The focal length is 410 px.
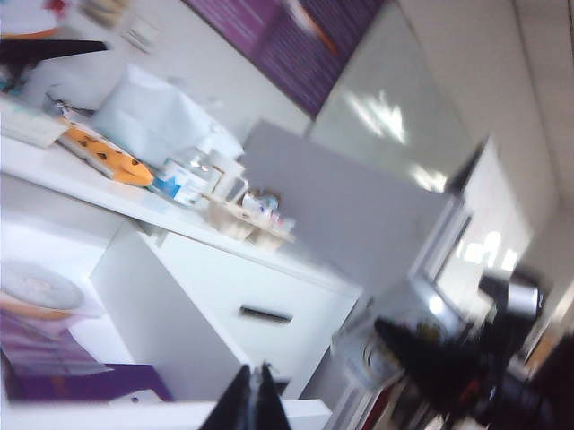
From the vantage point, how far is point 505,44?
7.124 feet

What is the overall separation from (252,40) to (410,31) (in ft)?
2.521

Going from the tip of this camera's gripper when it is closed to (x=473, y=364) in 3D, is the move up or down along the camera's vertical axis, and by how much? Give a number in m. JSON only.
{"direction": "down", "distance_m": 0.080}

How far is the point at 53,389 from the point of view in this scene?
1.197 feet

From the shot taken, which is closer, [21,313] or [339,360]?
[339,360]

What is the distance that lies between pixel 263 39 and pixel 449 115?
1.211 metres

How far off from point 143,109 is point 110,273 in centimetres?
38.0

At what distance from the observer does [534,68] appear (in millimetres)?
2337

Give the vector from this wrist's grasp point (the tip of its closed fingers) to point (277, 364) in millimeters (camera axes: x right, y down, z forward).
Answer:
(-31, 309, 859)

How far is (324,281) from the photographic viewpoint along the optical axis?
93.8cm

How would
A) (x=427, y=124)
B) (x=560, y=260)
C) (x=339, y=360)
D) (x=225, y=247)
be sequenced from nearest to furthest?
(x=339, y=360)
(x=225, y=247)
(x=427, y=124)
(x=560, y=260)

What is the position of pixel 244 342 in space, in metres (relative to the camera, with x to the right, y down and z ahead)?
(-0.104, 0.263, 0.846)

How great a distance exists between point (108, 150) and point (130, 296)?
0.750ft

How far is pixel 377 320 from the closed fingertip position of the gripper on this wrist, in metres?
0.277

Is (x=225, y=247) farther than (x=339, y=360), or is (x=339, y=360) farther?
(x=225, y=247)

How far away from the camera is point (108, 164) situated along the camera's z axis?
0.620 metres

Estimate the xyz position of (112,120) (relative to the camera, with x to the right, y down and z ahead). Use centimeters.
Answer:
(-37.2, -19.5, 83.6)

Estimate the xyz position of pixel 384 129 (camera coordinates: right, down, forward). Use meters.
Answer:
(0.411, -0.398, 1.868)

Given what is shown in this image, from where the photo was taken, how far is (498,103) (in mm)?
2368

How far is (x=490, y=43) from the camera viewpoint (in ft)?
6.834

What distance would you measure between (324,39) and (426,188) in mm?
763

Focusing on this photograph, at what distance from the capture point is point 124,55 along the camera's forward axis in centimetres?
109.9

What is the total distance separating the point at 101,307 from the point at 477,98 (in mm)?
2204

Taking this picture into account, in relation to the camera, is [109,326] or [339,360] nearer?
[339,360]

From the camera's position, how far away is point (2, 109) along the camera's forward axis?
1.633 ft

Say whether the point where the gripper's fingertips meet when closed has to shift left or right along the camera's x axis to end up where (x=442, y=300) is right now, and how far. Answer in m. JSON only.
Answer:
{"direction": "right", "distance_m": 0.139}

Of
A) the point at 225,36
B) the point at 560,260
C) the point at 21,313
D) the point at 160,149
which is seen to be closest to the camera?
the point at 21,313
